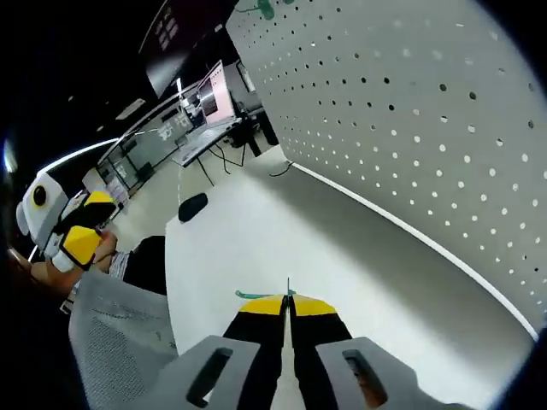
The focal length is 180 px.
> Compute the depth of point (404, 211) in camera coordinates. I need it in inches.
7.3 inches
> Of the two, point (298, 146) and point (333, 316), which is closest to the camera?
point (333, 316)
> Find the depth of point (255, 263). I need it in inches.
10.1 inches
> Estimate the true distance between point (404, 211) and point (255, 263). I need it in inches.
8.5 inches
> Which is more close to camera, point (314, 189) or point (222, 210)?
point (314, 189)
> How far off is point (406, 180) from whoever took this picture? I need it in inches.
6.3 inches
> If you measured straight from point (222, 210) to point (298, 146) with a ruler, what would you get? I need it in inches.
8.5 inches
